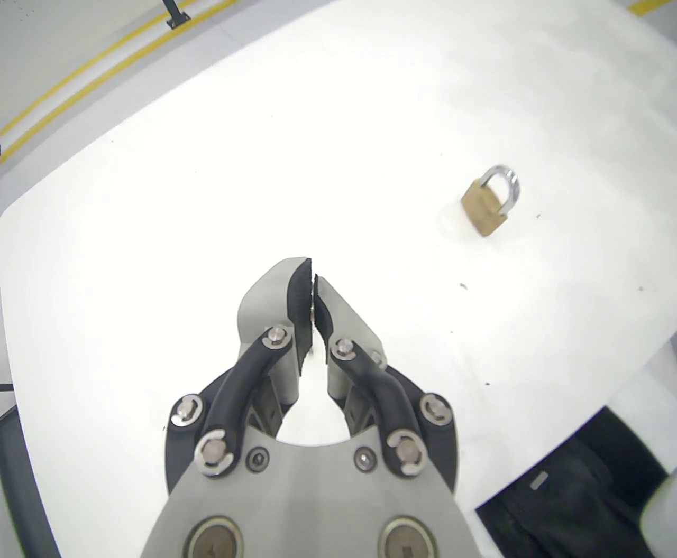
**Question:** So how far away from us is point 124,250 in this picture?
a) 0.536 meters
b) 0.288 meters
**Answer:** b)

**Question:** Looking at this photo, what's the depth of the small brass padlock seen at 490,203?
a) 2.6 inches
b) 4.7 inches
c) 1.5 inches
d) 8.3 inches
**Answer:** d)

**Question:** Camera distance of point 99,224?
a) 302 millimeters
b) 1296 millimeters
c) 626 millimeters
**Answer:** a)

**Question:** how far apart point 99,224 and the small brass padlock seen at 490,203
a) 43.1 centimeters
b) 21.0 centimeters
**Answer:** a)

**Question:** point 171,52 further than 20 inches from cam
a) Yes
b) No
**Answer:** a)

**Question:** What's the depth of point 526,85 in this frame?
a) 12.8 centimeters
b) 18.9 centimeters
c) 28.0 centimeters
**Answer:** c)

